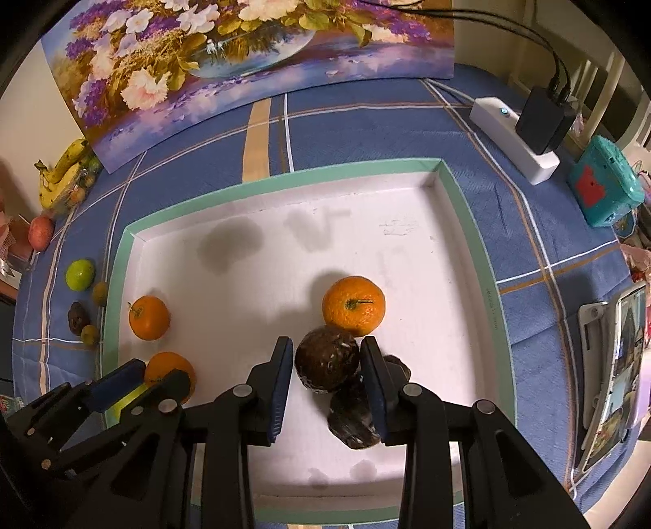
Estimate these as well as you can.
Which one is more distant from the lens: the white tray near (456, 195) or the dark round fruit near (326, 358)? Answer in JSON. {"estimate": "white tray"}
